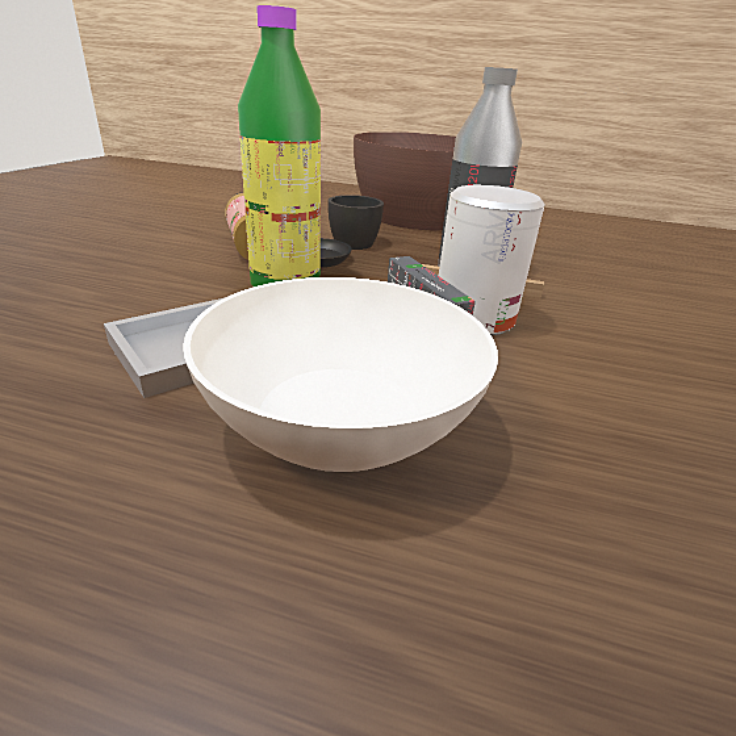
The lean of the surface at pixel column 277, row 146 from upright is 0 degrees.
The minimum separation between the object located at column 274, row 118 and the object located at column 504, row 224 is 12 cm.
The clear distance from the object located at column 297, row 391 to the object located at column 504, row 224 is 8 cm.
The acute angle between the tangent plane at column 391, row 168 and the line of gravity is 7 degrees.
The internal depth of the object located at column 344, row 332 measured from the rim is 5 cm.
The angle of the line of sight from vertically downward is 59 degrees.
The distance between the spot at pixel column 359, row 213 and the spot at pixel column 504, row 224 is 24 cm.
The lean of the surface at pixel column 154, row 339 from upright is 90 degrees.
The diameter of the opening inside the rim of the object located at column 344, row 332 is 16 cm.
